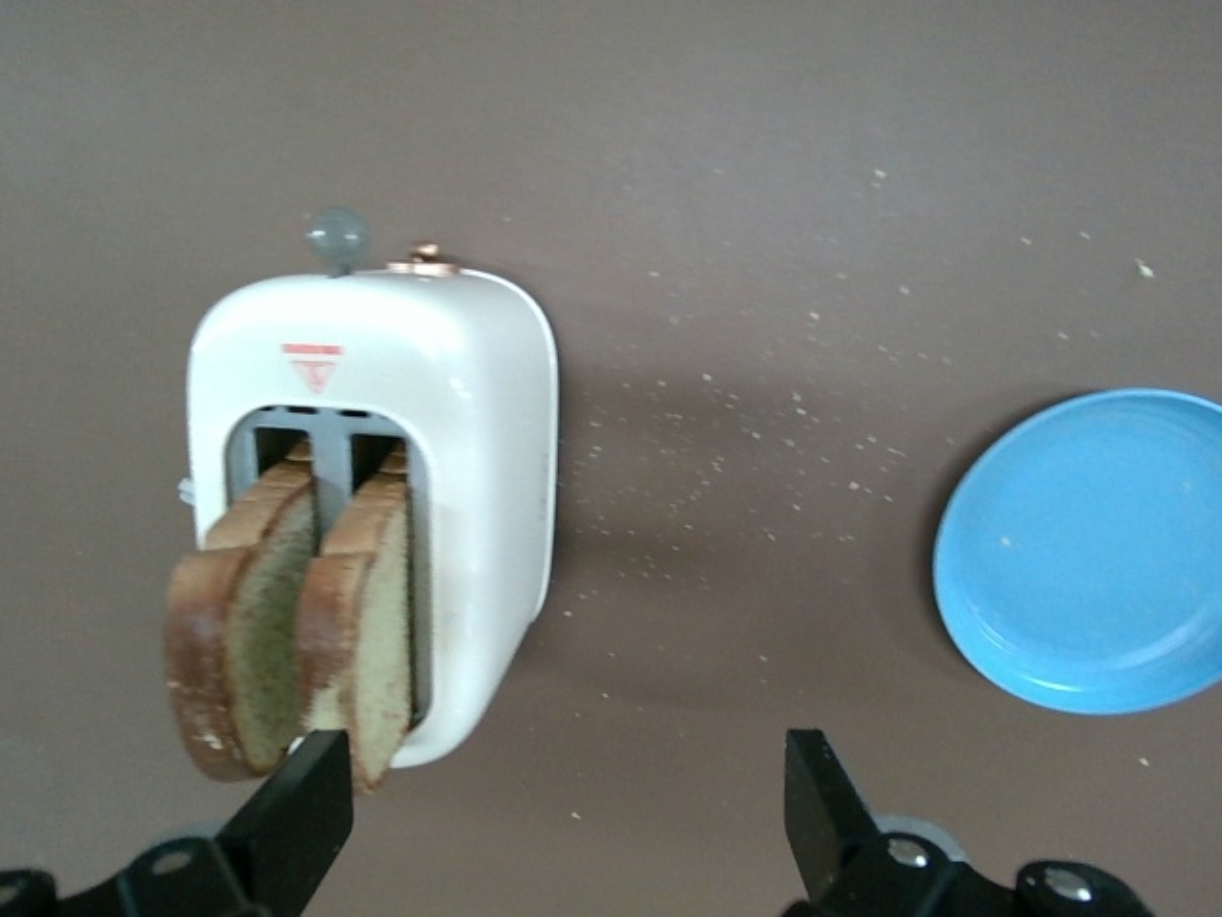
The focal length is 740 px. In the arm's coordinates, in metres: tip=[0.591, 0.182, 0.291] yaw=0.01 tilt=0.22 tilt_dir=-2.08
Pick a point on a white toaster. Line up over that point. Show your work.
White toaster: pixel (485, 478)
Spot straight below the gripper: (653, 432)
Offset right in the image: about -0.060 m
Offset up in the image: about 0.017 m, after correcting for the viewing angle (in raw pixels, the point is below the landing spot)
Image right, in the arm's axes = (cos(yaw), sin(yaw)) = (cos(0.01), sin(0.01)) = (1.000, 0.010)
Image up, in the arm's axes = (-sin(yaw), cos(yaw)) = (-0.010, 1.000)
Move = offset right * image right + offset up * image up = -0.060 * (1.000, 0.010) + 0.017 * (-0.010, 1.000) = (-0.060, 0.016) m
Target = tip + move = (0.591, 0.182) + (-0.060, 0.016) = (0.531, 0.198) m
Distance to move = sqrt((-0.060)^2 + 0.016^2) = 0.062 m
Lined up already (within 0.02 m)? 0.062 >= 0.02, so no
